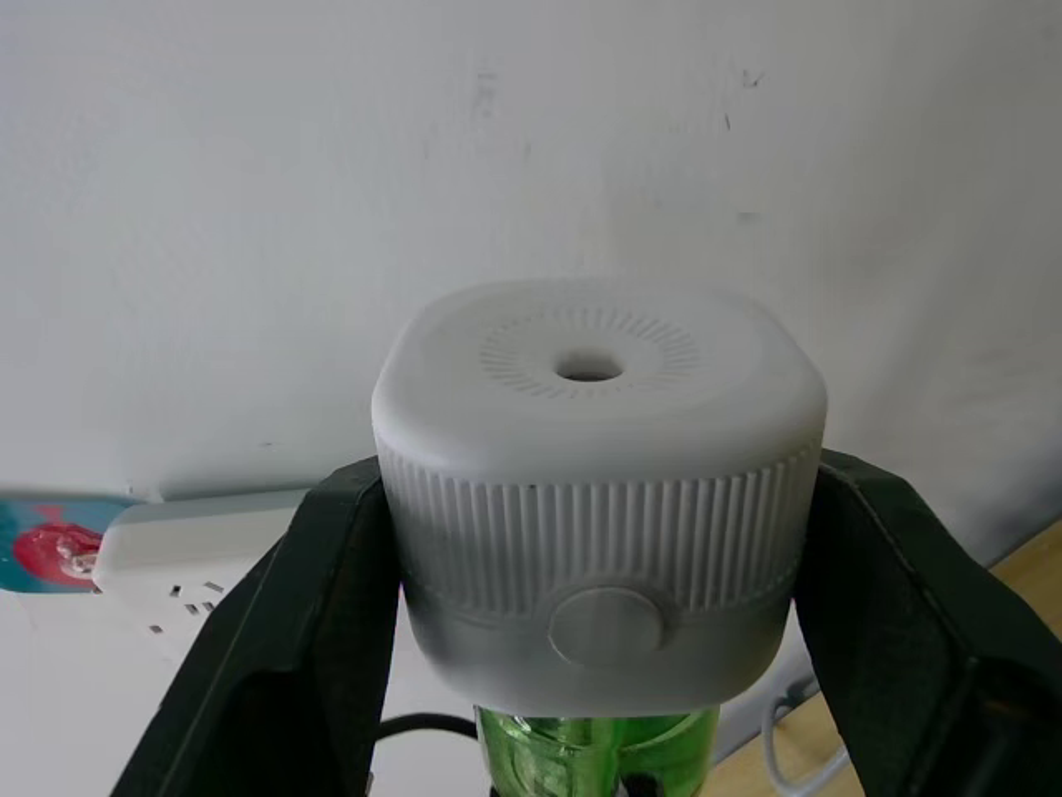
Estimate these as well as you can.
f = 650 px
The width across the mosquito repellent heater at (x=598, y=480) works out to 5 centimeters.
